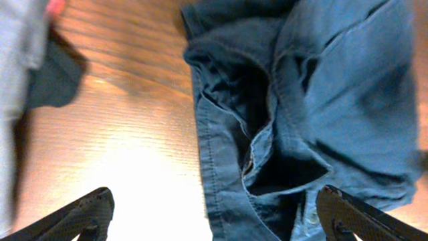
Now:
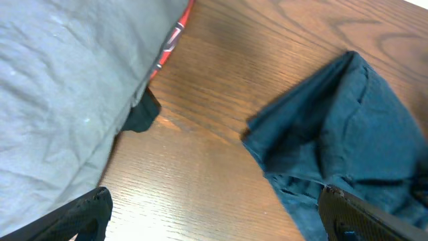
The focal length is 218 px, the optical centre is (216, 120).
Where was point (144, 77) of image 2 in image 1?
[33, 14]
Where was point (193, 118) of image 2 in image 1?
[143, 72]
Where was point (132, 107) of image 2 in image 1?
[28, 69]
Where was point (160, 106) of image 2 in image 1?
[87, 60]
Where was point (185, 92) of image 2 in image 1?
[122, 32]
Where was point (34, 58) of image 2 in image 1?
out of view
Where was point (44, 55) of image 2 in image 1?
out of view
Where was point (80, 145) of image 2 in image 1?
out of view
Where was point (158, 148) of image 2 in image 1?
[99, 125]
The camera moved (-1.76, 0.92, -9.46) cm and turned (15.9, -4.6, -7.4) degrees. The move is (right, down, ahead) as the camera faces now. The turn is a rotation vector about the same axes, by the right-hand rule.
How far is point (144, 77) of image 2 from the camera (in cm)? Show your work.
Same point in image 1: (33, 14)
Lens distortion: small
With the camera's turn undone = (33, 14) rotated by (-15.9, 4.6, 7.4) degrees = (85, 67)
Parallax in x = 85 - 144 = -59 px
Pixels from centre = 85 - 216 = -131 px
Depth = (focal length × move right - pixels from centre × move ahead) / parallax = (218 × (-1.76) - (-131) × (-9.46)) / (-59) = (-383.68 - 1239.26) / (-59) = -1622.94 / (-59) = 27.5 cm
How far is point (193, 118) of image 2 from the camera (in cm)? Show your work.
Same point in image 1: (143, 72)
Lens distortion: small
With the camera's turn undone = (143, 72) rotated by (-15.9, 4.6, 7.4) degrees = (166, 126)
Parallax in x = 166 - 193 = -27 px
Pixels from centre = 166 - 216 = -50 px
Depth = (focal length × move right - pixels from centre × move ahead) / parallax = (218 × (-1.76) - (-50) × (-9.46)) / (-27) = (-383.68 - 473) / (-27) = -856.68 / (-27) = 31.7 cm
